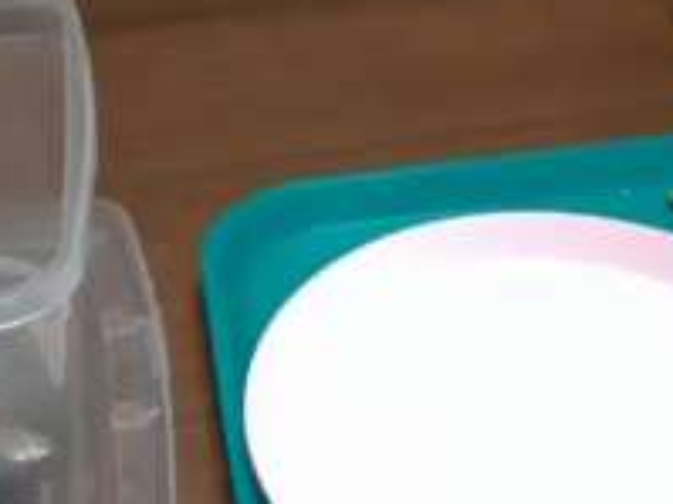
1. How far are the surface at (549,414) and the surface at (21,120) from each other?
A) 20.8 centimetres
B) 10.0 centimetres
A
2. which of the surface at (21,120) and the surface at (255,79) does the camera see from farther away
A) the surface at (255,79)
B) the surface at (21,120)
A
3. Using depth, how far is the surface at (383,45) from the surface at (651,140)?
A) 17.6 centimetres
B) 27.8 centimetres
A
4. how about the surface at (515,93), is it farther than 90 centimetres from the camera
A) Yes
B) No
B
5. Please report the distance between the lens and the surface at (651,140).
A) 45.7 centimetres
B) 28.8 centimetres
A
